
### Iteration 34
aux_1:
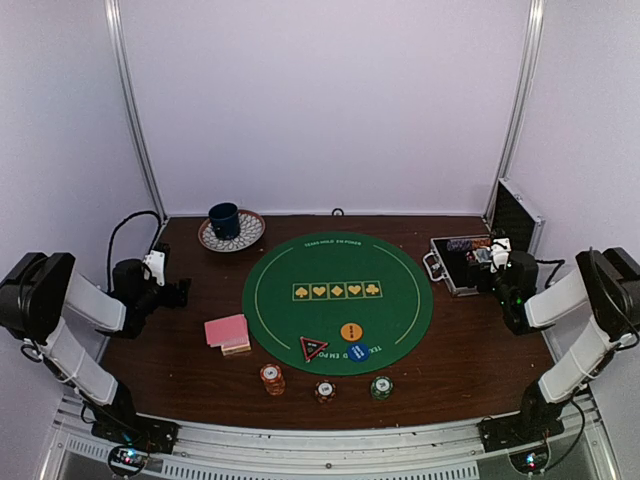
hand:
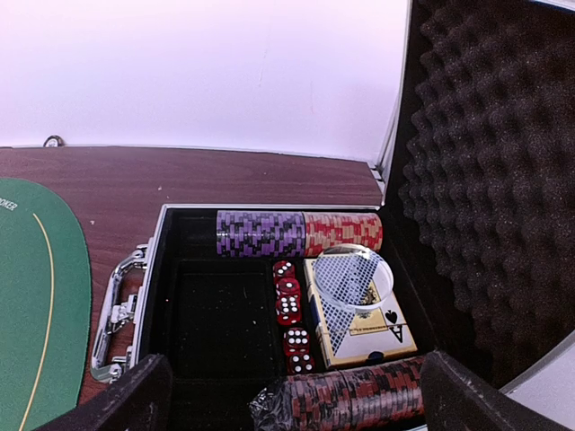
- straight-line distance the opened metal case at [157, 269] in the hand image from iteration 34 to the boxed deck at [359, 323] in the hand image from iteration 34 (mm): 146
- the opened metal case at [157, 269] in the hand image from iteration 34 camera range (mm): 199

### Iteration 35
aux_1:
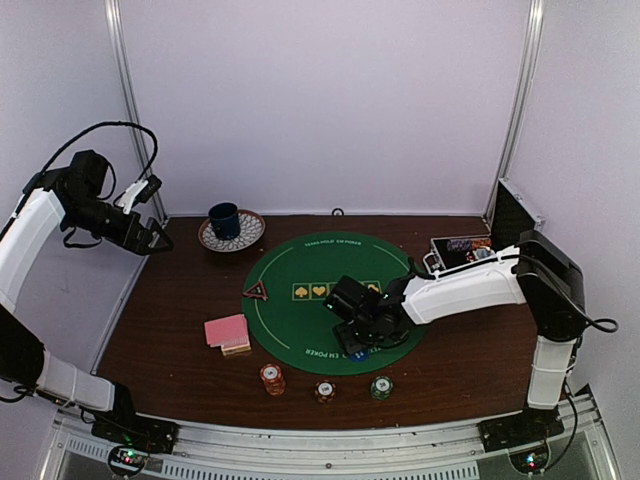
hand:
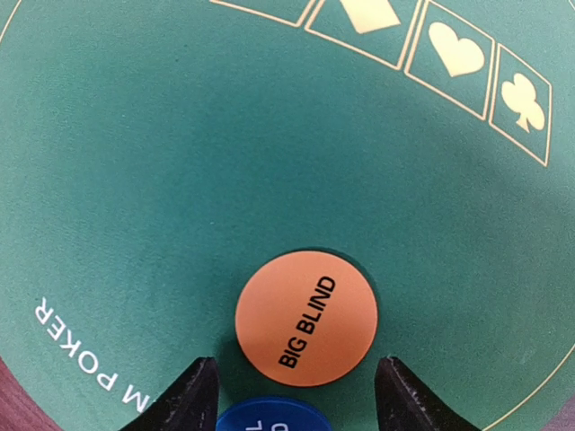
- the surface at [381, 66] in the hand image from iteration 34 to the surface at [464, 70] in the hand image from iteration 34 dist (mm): 236
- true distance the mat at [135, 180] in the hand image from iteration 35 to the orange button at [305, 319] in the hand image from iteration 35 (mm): 78

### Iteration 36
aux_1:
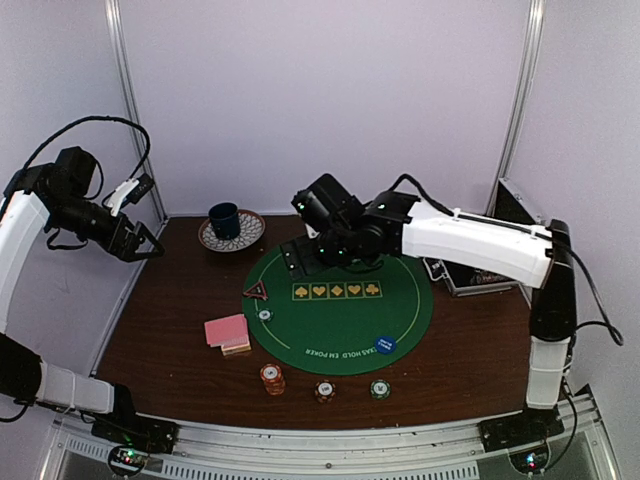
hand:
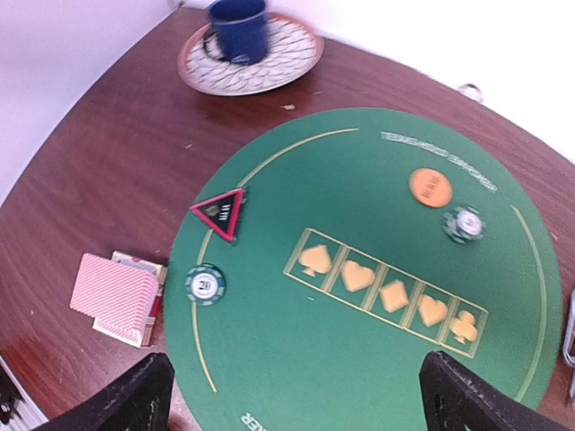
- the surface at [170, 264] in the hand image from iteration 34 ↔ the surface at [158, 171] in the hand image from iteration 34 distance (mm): 177
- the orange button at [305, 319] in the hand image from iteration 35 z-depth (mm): 99
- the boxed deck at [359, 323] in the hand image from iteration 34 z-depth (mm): 198
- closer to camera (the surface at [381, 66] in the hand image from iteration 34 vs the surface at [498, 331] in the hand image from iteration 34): surface at [498, 331] in the hand image from iteration 34
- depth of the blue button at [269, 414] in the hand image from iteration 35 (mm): 92
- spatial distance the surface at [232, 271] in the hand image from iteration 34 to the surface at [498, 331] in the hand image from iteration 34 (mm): 194
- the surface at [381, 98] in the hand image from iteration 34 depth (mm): 391
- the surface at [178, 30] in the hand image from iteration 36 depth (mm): 479
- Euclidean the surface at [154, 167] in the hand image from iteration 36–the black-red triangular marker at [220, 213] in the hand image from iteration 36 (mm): 121
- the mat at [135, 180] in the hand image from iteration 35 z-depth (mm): 101
